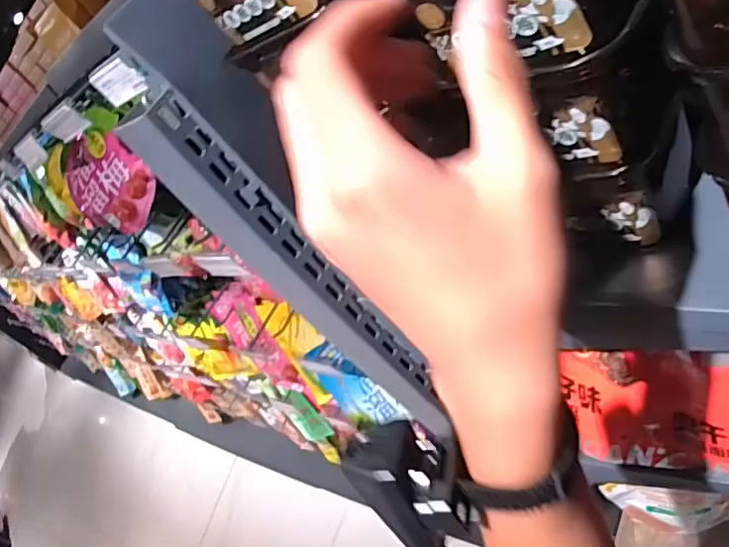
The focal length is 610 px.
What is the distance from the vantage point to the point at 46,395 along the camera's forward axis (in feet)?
18.010

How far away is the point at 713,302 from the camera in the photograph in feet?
0.920

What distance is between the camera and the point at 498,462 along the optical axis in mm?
230

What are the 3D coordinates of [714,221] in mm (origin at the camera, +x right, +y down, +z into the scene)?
(198, -36, 309)

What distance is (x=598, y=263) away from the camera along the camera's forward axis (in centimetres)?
33.6

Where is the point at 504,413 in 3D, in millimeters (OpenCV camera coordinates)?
(50, 50, 212)

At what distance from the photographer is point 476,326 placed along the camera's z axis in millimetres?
197

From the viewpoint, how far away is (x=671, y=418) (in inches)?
17.96

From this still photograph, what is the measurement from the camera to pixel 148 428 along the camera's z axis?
3.636m

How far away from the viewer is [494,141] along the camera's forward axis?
0.593 feet

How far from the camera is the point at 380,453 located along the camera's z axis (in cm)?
24.6
